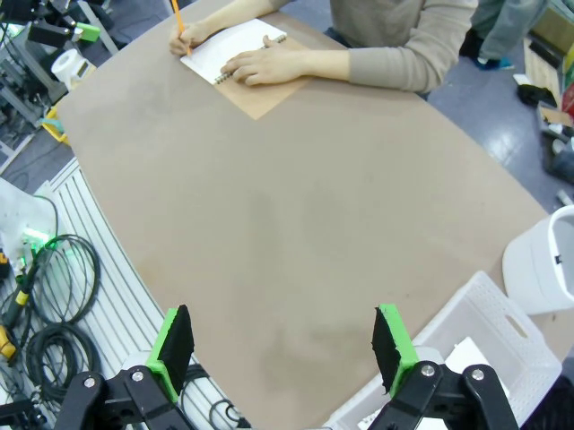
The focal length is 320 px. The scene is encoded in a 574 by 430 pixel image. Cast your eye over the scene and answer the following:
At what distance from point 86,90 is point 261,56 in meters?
0.483

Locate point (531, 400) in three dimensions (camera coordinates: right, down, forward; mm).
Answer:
(339, 247, 309)

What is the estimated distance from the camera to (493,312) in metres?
0.387

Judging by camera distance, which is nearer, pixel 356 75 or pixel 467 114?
pixel 356 75

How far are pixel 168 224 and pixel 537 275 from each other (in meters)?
0.568

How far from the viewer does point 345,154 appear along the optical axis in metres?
0.533

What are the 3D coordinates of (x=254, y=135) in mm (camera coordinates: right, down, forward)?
(-59, -157, 564)

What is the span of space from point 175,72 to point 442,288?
0.687 meters

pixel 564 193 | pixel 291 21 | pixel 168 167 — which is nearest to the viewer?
pixel 168 167

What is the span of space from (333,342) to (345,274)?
0.101m

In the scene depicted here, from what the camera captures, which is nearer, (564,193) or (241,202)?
(241,202)

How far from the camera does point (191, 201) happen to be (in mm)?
533

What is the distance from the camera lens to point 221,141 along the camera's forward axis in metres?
0.568

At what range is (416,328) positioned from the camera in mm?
428

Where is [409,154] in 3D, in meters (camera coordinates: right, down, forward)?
(0.208, -0.118, 0.522)

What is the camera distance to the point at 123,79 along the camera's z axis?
2.206ft

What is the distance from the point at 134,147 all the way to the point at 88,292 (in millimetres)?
355

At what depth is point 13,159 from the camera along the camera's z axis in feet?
6.023

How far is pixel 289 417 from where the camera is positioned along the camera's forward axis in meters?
0.404

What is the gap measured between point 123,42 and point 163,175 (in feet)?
8.099

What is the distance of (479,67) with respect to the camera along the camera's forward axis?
169.7 cm

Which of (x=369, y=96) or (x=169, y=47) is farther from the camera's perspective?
(x=169, y=47)

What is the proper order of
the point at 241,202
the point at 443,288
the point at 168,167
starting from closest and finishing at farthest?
the point at 443,288
the point at 241,202
the point at 168,167
